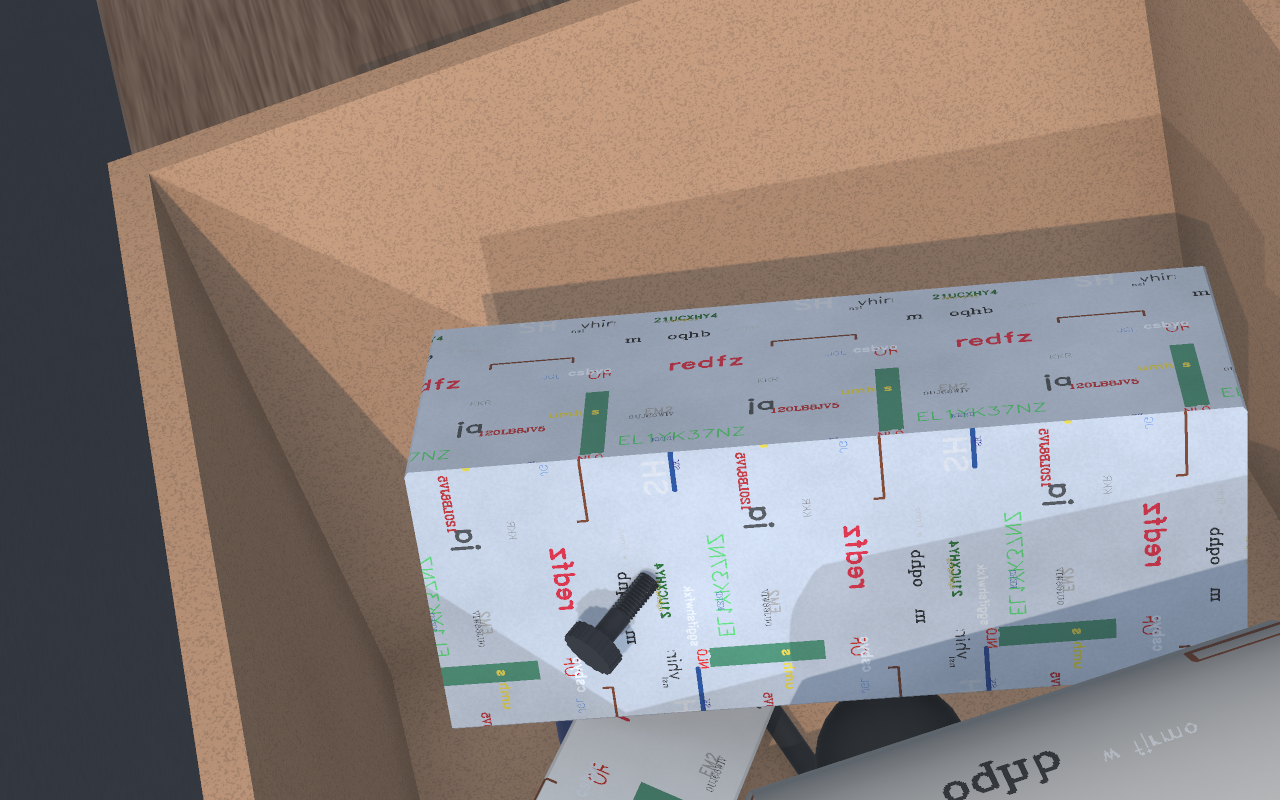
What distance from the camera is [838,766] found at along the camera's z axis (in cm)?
58.5

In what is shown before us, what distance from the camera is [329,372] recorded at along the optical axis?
0.802m

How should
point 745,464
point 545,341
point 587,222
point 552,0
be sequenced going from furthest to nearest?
point 552,0, point 587,222, point 545,341, point 745,464

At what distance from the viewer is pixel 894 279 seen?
0.830m

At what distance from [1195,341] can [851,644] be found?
113mm

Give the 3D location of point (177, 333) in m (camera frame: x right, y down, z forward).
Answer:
(-0.117, -0.017, 0.694)

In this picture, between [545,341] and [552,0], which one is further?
[552,0]

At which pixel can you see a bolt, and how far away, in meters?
[609,627], 0.667 meters

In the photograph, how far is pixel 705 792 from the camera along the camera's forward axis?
69.3cm

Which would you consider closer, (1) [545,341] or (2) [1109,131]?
(1) [545,341]

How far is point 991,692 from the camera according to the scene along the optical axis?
82.5cm

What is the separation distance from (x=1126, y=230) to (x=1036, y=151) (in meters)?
0.048

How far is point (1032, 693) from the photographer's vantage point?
0.821 meters

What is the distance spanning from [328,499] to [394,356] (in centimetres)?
5.7

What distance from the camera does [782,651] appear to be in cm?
68.8

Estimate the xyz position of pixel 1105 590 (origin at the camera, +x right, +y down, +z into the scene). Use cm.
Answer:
(11.4, 4.7, 67.5)

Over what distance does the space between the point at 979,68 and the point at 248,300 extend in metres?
0.218

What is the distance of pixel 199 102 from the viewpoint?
1.148 metres
